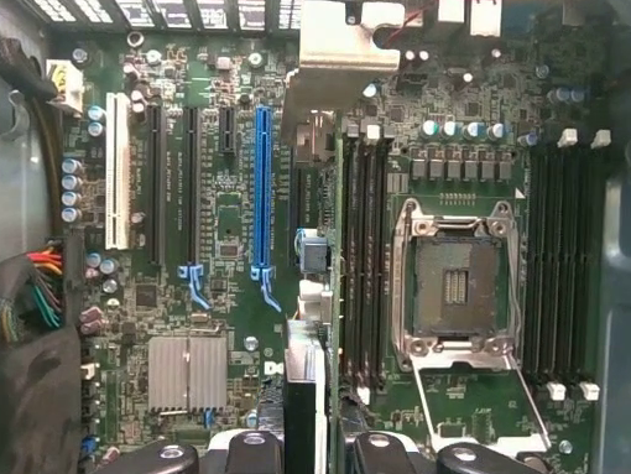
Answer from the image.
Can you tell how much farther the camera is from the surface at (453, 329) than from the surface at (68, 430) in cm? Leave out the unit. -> 5.8
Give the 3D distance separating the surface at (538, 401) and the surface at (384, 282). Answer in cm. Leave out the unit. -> 12.2
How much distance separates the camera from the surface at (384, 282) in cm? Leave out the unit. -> 29.0
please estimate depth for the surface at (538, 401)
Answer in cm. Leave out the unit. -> 30.2
